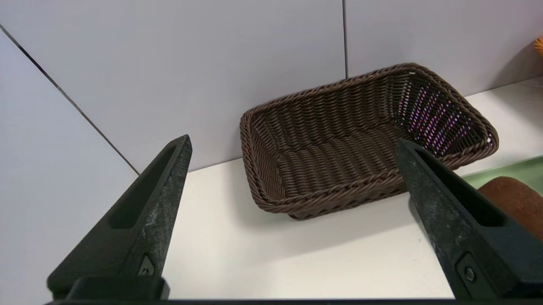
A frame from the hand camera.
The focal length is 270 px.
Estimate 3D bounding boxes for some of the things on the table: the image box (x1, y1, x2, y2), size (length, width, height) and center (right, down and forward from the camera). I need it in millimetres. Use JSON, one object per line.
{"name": "brown wicker basket", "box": [240, 64, 498, 219], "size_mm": [294, 193, 105], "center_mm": [117, 0, 401]}

